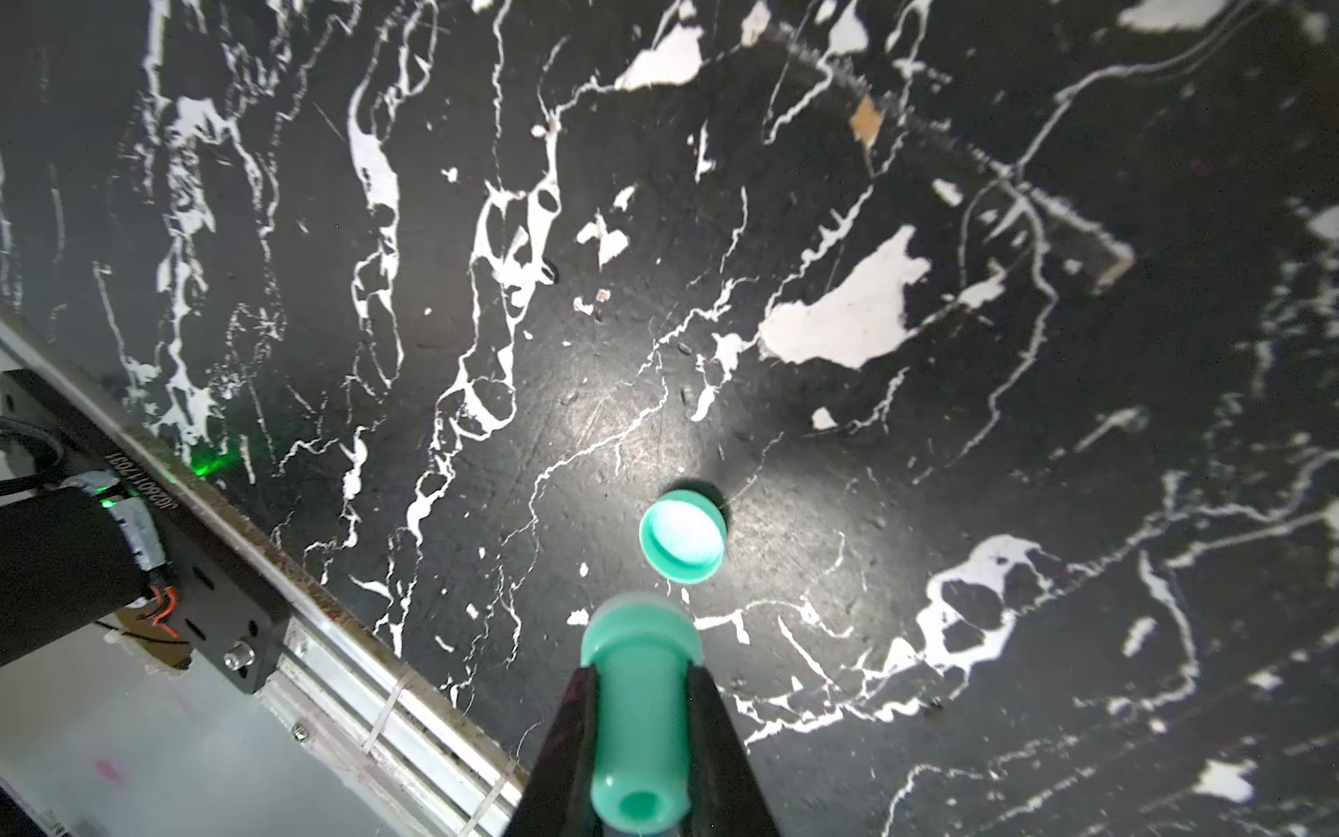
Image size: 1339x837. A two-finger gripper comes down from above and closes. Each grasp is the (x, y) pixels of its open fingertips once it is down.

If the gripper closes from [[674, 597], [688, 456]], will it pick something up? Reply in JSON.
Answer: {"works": true}

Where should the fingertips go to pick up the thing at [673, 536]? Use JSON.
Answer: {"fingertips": [[618, 492], [754, 573]]}

